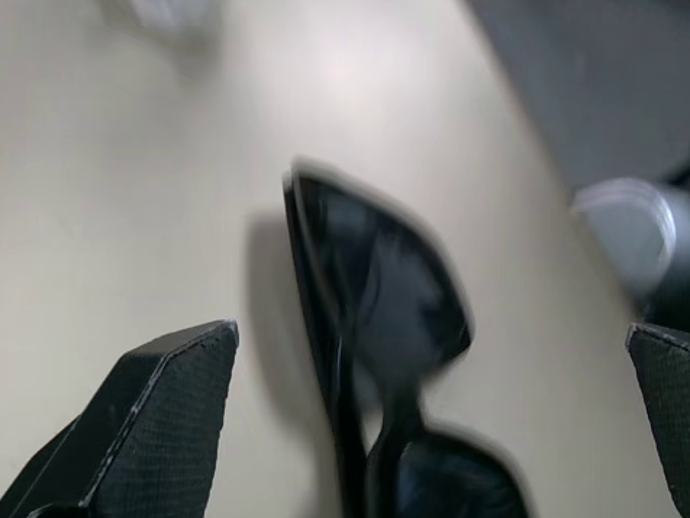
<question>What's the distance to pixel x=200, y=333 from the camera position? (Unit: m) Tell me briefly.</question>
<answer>From the viewpoint of this photo, pixel x=200, y=333 is 0.09 m away.</answer>
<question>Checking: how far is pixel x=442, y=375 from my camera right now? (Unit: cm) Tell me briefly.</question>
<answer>From the viewpoint of this photo, pixel x=442, y=375 is 16 cm away.</answer>
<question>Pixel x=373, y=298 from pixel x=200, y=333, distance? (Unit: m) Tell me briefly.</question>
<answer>The distance of pixel x=373, y=298 from pixel x=200, y=333 is about 0.06 m.</answer>
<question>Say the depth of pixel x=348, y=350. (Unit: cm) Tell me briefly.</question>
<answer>The camera sees pixel x=348, y=350 at a depth of 14 cm.</answer>
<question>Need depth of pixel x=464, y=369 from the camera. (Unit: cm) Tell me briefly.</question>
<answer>Seen from the camera, pixel x=464, y=369 lies at a depth of 16 cm.</answer>
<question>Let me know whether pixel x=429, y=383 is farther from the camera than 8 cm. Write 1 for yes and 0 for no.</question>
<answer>1</answer>
